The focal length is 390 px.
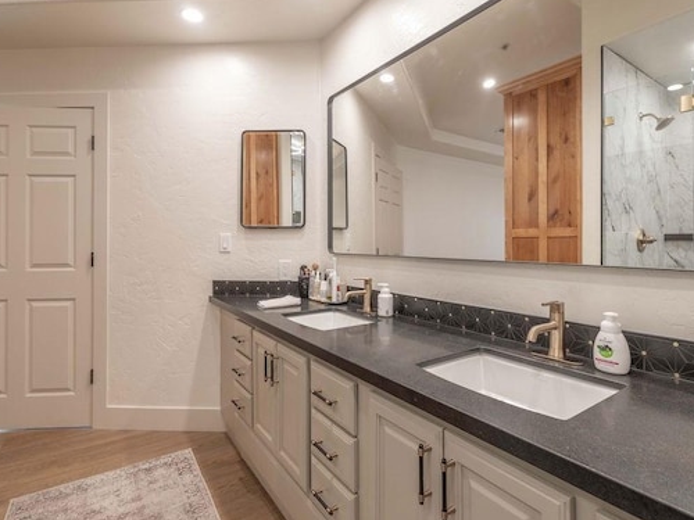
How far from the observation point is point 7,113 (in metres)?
2.64

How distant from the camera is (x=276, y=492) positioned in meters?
1.76

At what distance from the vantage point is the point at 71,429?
8.85ft

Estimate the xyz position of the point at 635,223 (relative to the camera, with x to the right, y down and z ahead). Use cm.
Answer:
(80, -10, 102)

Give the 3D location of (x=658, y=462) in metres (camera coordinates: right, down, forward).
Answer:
(0.50, 0.32, 0.59)

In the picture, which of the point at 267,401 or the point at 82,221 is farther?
the point at 82,221

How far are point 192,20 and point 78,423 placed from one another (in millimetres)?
2607

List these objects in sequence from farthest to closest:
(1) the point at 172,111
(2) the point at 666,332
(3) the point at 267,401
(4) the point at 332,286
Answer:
1. (1) the point at 172,111
2. (4) the point at 332,286
3. (3) the point at 267,401
4. (2) the point at 666,332

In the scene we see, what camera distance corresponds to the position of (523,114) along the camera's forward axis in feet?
4.27

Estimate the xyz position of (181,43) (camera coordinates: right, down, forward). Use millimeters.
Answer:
(-1059, -1401, 2619)

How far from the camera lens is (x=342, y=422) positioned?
126cm

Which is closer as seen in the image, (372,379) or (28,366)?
(372,379)

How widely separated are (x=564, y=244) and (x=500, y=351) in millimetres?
397

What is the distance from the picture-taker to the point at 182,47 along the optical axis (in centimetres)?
263

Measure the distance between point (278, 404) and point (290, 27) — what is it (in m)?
2.12

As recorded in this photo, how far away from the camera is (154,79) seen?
8.68ft

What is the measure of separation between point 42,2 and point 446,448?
288cm

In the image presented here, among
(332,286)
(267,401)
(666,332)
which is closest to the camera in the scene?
(666,332)

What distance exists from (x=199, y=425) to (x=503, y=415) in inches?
93.4

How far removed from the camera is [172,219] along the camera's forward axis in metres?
2.65

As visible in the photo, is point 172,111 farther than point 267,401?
Yes

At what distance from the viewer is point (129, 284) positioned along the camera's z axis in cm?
268

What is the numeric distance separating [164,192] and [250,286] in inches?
32.8
